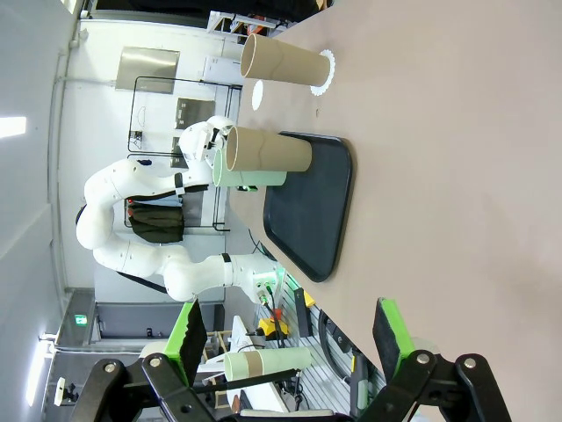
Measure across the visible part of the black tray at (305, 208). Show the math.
True span ≈ 26.5 cm
Opposite edges: (296, 265), (317, 135)
Apparent span = √((317 - 296)² + (265 - 135)²) = 132 px
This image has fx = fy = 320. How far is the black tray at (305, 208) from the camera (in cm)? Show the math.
Distance from the camera = focal length × true span / apparent span = 320 × 26.5 / 132 = 64.2 cm
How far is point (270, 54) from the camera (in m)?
0.50
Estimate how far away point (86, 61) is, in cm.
325.4
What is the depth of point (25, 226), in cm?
262.5
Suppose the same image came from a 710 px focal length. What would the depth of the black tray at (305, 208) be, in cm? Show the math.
Distance from the camera = focal length × true span / apparent span = 710 × 26.5 / 132 = 142.5 cm
